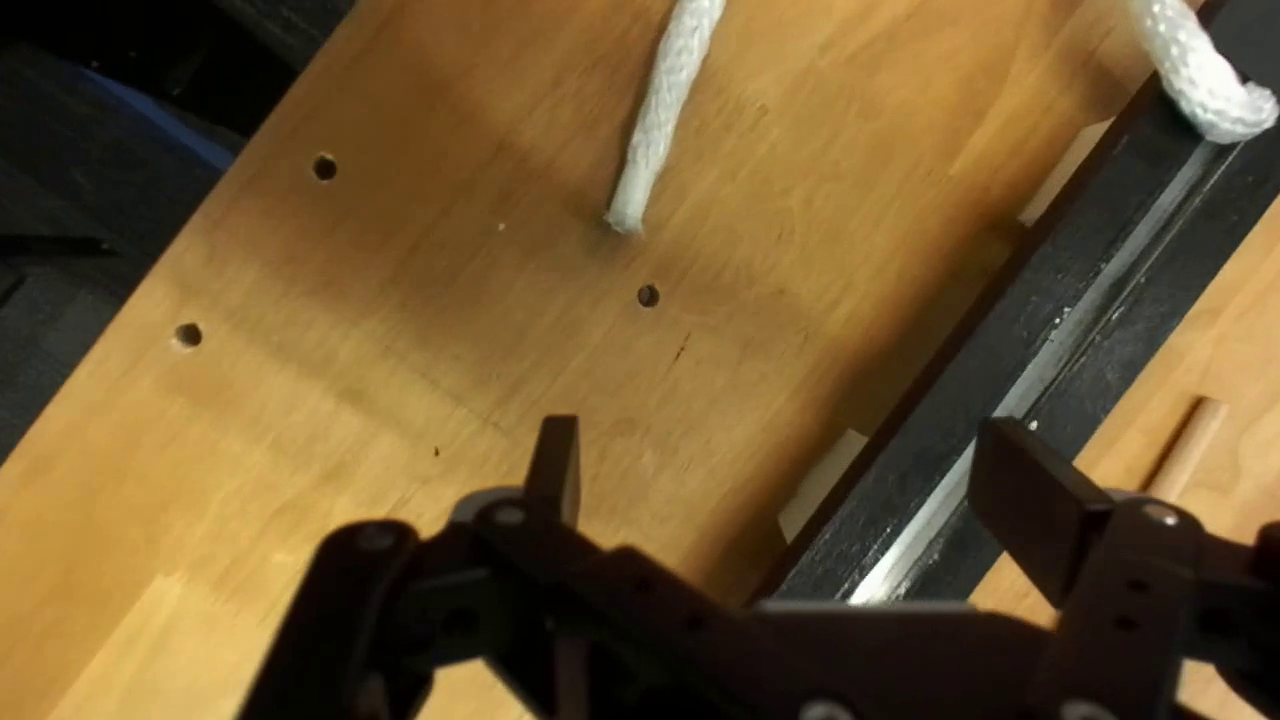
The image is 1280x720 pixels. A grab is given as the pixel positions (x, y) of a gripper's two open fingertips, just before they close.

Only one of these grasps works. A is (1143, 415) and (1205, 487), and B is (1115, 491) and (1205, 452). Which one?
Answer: A

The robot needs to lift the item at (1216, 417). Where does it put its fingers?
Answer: [[1146, 413], [1220, 466]]

